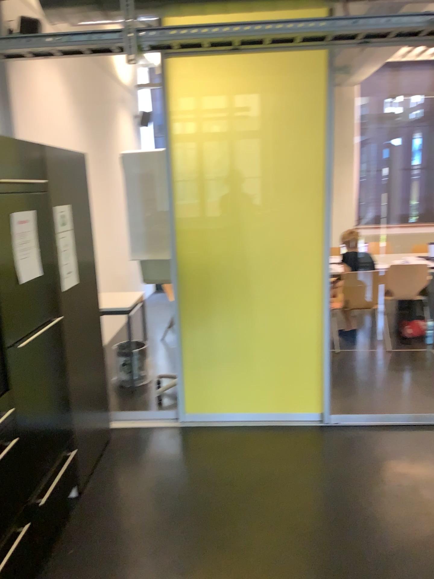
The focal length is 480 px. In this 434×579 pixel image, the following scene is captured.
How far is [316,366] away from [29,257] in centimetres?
205

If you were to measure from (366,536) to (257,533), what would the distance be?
1.68ft

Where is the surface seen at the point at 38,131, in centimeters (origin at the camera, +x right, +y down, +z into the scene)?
(-137, -117, 369)

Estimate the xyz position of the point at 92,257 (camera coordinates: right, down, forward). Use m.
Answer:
(-0.79, -0.16, 3.08)

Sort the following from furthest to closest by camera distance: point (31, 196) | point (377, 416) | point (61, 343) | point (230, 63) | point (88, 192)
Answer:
point (88, 192) > point (377, 416) > point (230, 63) > point (61, 343) > point (31, 196)

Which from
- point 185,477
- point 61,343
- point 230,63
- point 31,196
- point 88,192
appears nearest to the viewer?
point 31,196

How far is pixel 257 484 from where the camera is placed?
2.70 meters

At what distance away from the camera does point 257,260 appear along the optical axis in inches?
127

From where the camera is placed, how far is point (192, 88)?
3.02 metres

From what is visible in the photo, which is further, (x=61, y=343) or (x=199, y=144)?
(x=199, y=144)

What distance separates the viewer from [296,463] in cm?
289

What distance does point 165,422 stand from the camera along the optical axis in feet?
11.2

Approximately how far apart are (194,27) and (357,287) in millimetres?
3075

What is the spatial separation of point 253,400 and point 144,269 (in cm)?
134

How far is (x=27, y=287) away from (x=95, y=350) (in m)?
1.04

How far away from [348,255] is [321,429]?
1.92 metres

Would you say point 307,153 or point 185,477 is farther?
point 307,153

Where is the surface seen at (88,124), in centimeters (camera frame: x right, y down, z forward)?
(-120, -149, 452)

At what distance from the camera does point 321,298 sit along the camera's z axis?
319 centimetres

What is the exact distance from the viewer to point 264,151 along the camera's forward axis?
308 cm

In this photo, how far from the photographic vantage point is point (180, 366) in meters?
3.40

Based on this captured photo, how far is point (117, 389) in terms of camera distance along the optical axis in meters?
4.06

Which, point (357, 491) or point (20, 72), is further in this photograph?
point (20, 72)
